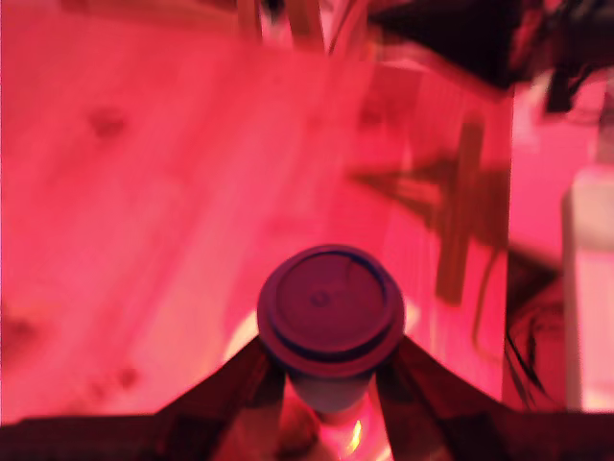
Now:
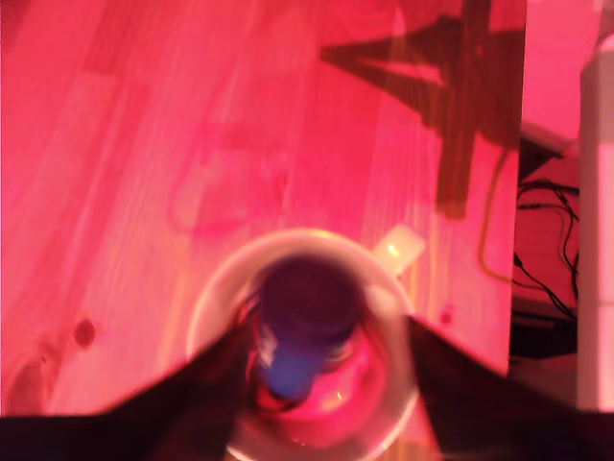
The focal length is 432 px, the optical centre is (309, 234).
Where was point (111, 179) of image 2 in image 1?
[175, 256]
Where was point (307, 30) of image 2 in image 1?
[336, 154]
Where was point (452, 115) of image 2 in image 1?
[450, 222]
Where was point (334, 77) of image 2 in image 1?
[355, 189]
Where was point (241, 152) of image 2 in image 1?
[277, 241]
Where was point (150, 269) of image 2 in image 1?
[196, 329]
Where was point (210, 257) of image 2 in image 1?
[245, 323]
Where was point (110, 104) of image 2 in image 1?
[181, 201]
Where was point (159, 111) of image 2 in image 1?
[218, 208]
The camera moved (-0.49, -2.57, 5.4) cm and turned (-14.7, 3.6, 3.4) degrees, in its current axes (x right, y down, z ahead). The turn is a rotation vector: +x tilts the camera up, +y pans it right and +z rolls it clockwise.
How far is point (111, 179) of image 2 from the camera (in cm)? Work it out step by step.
Match in image 1: (175, 256)
Lens distortion: small
Corrected for the turn = (175, 256) rotated by (14.7, -3.6, -3.4) degrees = (140, 152)
Parallax in x = 140 − 111 = 29 px
Pixels from centre = 140 − 309 = -169 px
Depth = (focal length × move right − pixels from centre × move ahead) ÷ parallax = (432 × (-0.49) − (-169) × 5.4) ÷ 29 = (-211.68 − (-912.6)) ÷ 29 = 700.92 ÷ 29 = 24.2 cm
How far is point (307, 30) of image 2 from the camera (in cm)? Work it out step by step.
Match in image 1: (336, 154)
Lens distortion: small
Corrected for the turn = (336, 154) rotated by (14.7, -3.6, -3.4) degrees = (301, 30)
Parallax in x = 301 − 307 = -6 px, too small to triangulate
Depth by eye ≈ 28.4 cm
